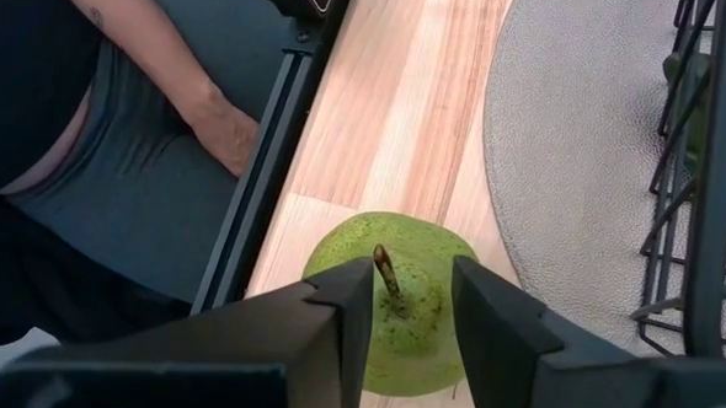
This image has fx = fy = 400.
Pixel (7, 30) or pixel (436, 137), farther from camera? pixel (7, 30)
From the viewpoint of this shot, is pixel (554, 57) under 40 cm away? (Y/N) Y.
Let me check the distance from pixel (436, 137) to pixel (439, 189). Answer in cm. Digits only. 3.0
